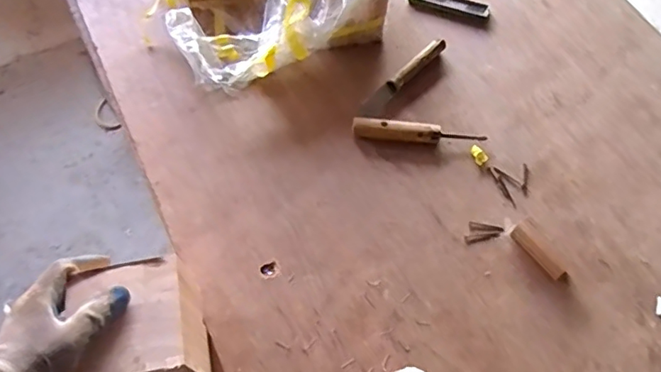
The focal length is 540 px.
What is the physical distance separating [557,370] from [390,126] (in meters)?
0.375

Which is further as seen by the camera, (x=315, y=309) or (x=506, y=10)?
(x=506, y=10)

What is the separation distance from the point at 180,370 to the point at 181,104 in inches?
16.32

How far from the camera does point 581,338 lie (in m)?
0.652

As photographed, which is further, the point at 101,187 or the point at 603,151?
the point at 101,187

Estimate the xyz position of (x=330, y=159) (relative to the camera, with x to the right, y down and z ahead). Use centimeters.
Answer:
(0.1, -3.8, 76.9)

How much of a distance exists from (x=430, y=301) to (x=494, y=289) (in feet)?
0.273

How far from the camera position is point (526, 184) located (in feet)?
2.445

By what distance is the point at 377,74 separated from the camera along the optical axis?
2.677ft

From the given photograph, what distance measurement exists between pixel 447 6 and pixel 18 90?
1625 millimetres

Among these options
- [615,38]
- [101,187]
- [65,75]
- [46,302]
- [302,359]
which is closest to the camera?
[46,302]

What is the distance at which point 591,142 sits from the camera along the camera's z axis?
30.76 inches

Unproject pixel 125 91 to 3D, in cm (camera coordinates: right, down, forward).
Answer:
(-31.1, -14.3, 81.9)

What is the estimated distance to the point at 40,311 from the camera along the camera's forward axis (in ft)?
1.615

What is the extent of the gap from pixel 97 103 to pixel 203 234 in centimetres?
127.4

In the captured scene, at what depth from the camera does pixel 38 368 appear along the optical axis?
46.4 centimetres

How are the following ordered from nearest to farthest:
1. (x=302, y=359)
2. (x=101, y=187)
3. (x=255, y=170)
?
(x=302, y=359) → (x=255, y=170) → (x=101, y=187)

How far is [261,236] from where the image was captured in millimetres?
714

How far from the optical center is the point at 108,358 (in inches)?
19.63

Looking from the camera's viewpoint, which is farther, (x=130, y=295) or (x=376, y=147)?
(x=376, y=147)

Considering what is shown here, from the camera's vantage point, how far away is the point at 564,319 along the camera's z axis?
663mm

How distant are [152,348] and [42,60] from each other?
1802 millimetres

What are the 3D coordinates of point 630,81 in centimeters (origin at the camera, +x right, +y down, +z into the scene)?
(45.3, -15.7, 81.8)
